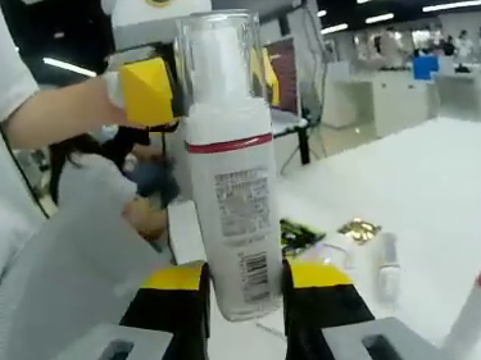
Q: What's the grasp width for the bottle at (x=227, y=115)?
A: About 27 millimetres.
